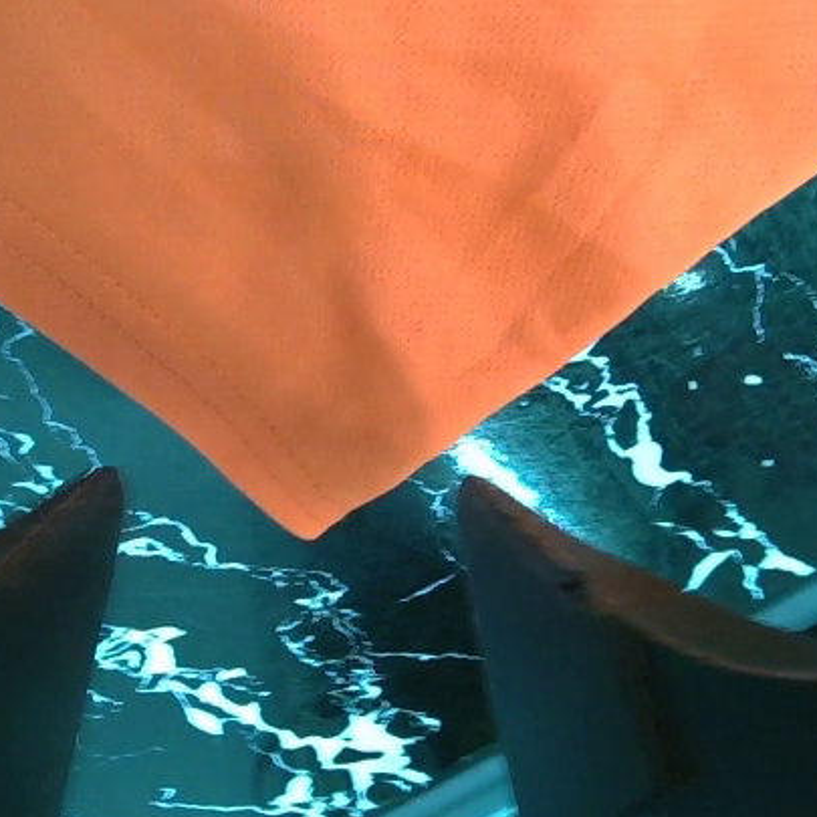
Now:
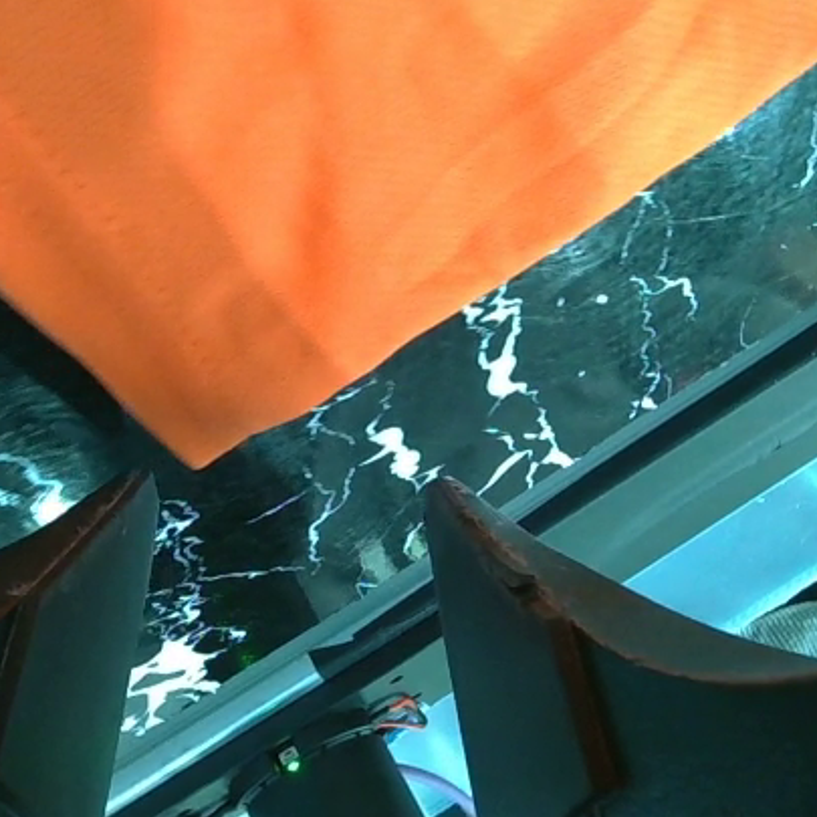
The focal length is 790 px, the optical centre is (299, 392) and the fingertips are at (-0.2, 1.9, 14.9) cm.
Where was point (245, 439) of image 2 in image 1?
[348, 513]
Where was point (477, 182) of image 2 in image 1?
[496, 280]
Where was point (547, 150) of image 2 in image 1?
[553, 243]
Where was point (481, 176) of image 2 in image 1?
[498, 274]
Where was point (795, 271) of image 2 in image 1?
out of view
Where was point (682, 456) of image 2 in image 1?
out of view
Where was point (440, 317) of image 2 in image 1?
[505, 399]
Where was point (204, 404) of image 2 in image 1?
[292, 477]
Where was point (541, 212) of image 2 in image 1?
[574, 297]
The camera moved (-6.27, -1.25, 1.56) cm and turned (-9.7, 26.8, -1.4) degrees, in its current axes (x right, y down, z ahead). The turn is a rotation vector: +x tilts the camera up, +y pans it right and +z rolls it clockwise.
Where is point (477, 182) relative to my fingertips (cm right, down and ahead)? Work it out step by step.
Match in image 1: (496, 280)
Lens distortion: small
Without the rotation = (496, 280) rotated by (9.7, -26.8, 1.4) degrees = (124, 138)
Parallax in x = 124 - 477 = -353 px
Pixels from centre = 124 - 299 = -175 px
Depth = (focal length · move right - pixels from centre · move ahead) / parallax = (790 · (-6.27) - (-175) · 1.56) / (-353) = (-4953.3 - (-273)) / (-353) = -4680.3 / (-353) = 13.3 cm
Right of the camera = (x - centre x) · depth / focal length = (477 - 299) · 13.3 / 790 = 3.0 cm
Down from the camera = (y - centre y) · depth / focal length = (182 - 392) · 13.3 / 790 = -3.5 cm
From the fingertips = (right, down, depth) - fingertips = (3.0, -3.5, 13.3) - (-0.2, 1.9, 14.9) = (3.2, -5.4, -1.6) cm
If I closed now, would that point be between the fingertips? no
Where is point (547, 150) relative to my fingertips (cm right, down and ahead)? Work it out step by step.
Match in image 1: (553, 243)
Lens distortion: small
Without the rotation = (553, 243) rotated by (9.7, -26.8, 1.4) degrees = (181, 107)
Parallax in x = 181 - 547 = -366 px
Pixels from centre = 181 - 299 = -118 px
Depth = (focal length · move right - pixels from centre · move ahead) / parallax = (790 · (-6.27) - (-118) · 1.56) / (-366) = (-4953.3 - (-184.08)) / (-366) = -4769.22 / (-366) = 13.0 cm
Right of the camera = (x - centre x) · depth / focal length = (547 - 299) · 13.0 / 790 = 4.1 cm
Down from the camera = (y - centre y) · depth / focal length = (150 - 392) · 13.0 / 790 = -4.0 cm
From the fingertips = (right, down, depth) - fingertips = (4.1, -4.0, 13.0) - (-0.2, 1.9, 14.9) = (4.3, -5.9, -1.9) cm
If I closed now, would that point be between the fingertips? no
